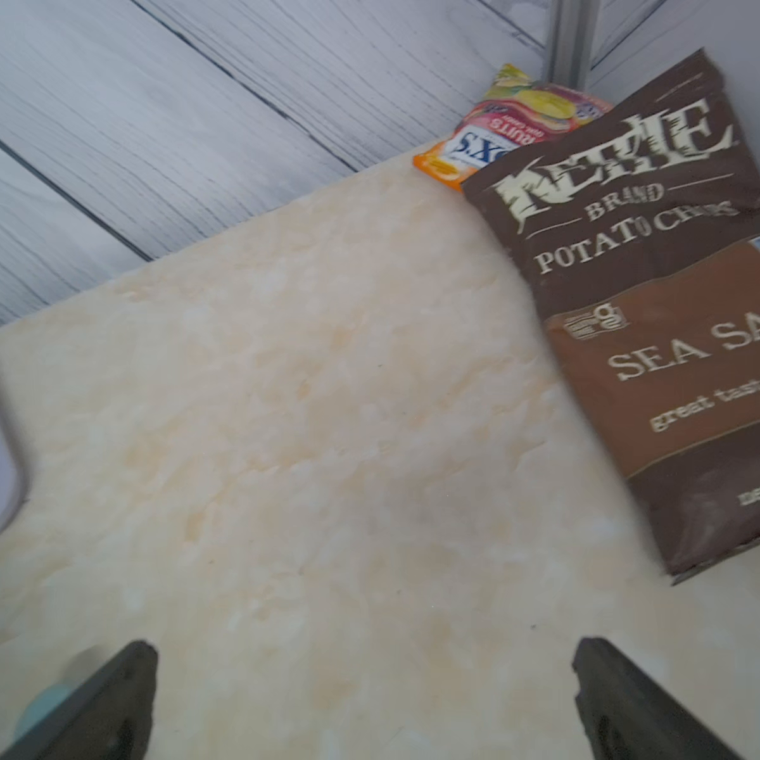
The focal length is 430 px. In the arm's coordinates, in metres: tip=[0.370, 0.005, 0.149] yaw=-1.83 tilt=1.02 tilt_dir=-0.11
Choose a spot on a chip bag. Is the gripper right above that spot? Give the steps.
Chip bag: at (735, 342)
Spot straight below the gripper: (429, 658)
Offset right in the image ≈ 0.164 m
Offset up in the image ≈ 0.128 m
Image right, in the arm's axes = (cos(yaw), sin(yaw)) = (cos(-1.83), sin(-1.83)) = (-0.256, -0.967)
Image up, in the arm's axes = (-sin(yaw), cos(yaw)) = (0.967, -0.256)
Move = offset right × image right + offset up × image up = 0.164 × (-0.256, -0.967) + 0.128 × (0.967, -0.256) = (0.082, -0.191) m
Goal = tip + move = (0.370, 0.005) + (0.082, -0.191) = (0.452, -0.186) m
Distance to move = √(0.082² + (-0.191)²) = 0.208 m
Lined up (within 0.02 m)? 0.208 ≥ 0.02, so no
